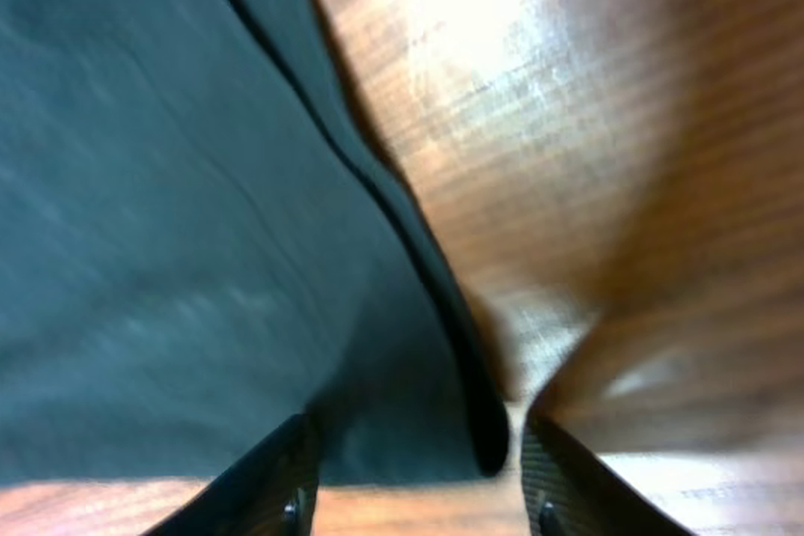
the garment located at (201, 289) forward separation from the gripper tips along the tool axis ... 23 millimeters
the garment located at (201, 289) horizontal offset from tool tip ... 48 millimeters to the left
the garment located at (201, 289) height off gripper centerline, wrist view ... 21 millimeters up
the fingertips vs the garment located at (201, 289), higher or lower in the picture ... lower
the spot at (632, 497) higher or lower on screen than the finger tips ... lower
